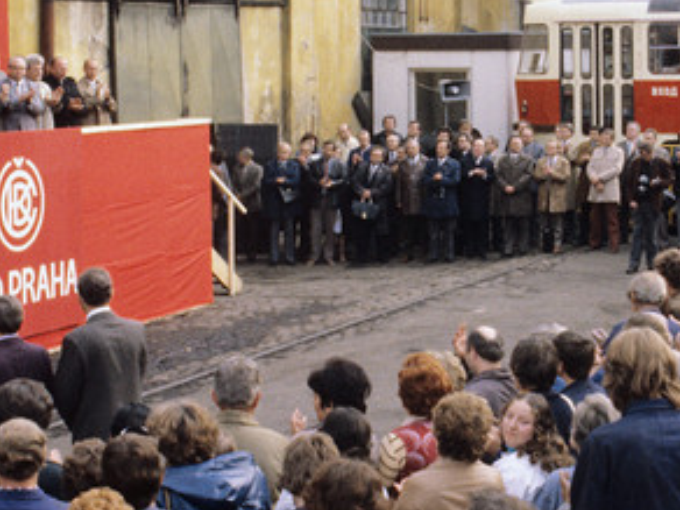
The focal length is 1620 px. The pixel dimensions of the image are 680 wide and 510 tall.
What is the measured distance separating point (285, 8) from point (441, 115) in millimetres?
3936

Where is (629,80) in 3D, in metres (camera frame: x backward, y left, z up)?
(-27.98, -5.06, 3.05)

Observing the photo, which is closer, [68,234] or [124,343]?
[124,343]

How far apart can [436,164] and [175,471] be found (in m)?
16.5

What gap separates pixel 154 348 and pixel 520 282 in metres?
5.78

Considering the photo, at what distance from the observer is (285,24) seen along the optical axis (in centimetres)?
2711

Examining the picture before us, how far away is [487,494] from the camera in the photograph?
504cm

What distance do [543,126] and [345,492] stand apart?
24.0 meters

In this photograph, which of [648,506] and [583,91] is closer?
[648,506]

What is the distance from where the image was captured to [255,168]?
75.0ft

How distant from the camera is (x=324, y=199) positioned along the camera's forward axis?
74.9 ft

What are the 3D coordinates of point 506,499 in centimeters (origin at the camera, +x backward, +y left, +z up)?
(-497, -51, -75)

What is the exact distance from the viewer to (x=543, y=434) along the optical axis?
21.8 feet

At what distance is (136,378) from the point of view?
10085 mm

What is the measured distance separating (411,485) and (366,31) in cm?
2481

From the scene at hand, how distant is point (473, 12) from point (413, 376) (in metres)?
27.8

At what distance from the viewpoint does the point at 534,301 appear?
18957 mm

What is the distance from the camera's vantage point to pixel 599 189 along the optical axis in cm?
2328

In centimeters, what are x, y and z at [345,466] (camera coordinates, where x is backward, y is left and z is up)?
(-507, -2, -66)

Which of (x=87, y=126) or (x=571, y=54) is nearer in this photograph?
(x=87, y=126)

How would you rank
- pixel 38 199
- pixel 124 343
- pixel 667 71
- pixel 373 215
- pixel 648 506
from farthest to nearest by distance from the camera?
pixel 667 71 → pixel 373 215 → pixel 38 199 → pixel 124 343 → pixel 648 506

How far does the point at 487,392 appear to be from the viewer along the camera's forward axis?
7.49 metres

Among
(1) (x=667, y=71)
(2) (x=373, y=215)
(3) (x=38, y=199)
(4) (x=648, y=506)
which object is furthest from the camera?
(1) (x=667, y=71)
